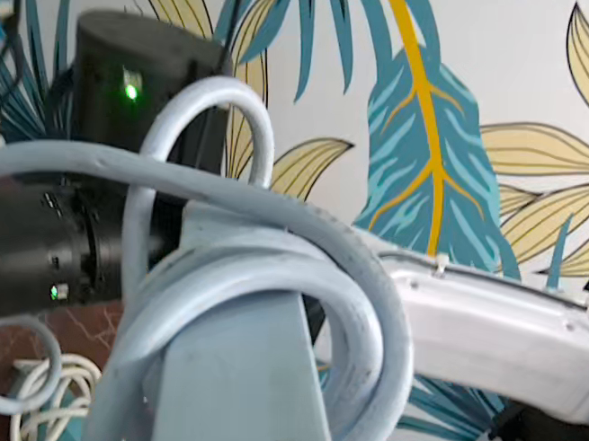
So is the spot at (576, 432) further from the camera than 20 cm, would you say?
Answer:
yes
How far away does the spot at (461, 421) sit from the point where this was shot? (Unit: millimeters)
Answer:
Its depth is about 778 mm.
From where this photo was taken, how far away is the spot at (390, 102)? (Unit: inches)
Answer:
The depth is 27.8 in.
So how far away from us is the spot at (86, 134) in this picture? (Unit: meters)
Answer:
Estimated at 0.267 m.
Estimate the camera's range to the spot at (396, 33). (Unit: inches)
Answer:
Maybe 27.2 in.
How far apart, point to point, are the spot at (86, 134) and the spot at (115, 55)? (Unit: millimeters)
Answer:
Around 34 mm, point to point.
